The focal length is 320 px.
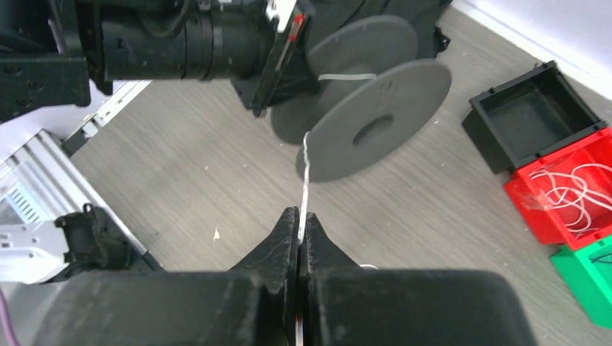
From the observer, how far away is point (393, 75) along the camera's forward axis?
28.4 centimetres

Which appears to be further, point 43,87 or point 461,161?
point 461,161

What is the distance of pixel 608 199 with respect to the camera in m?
0.47

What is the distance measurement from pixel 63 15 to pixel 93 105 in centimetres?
57.5

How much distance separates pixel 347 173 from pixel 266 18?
24.1 centimetres

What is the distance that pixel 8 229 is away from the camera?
35.8cm

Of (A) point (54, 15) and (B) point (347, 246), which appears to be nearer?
(A) point (54, 15)

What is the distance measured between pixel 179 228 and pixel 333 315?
0.56 m

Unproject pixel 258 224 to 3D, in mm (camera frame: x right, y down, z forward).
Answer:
(-79, 86, 538)

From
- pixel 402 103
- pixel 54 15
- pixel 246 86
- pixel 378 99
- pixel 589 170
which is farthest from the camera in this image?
pixel 589 170

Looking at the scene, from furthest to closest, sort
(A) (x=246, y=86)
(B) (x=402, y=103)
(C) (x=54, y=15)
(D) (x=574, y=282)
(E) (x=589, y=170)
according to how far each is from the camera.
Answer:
(E) (x=589, y=170)
(D) (x=574, y=282)
(B) (x=402, y=103)
(A) (x=246, y=86)
(C) (x=54, y=15)

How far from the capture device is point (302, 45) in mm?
264

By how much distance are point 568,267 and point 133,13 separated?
0.57 metres

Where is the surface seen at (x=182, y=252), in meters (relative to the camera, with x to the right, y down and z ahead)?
(-0.206, 0.134, 0.538)

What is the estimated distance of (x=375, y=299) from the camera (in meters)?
0.03

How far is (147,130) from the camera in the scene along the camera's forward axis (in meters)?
0.61

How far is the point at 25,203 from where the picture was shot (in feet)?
1.94

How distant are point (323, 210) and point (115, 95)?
0.48m

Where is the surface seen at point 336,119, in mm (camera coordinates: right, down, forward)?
(28, -49, 302)

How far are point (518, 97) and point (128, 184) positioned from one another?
0.70m

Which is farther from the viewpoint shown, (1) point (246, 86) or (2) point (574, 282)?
(2) point (574, 282)

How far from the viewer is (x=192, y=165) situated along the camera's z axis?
0.58 m

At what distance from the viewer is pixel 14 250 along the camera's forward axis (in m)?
0.35
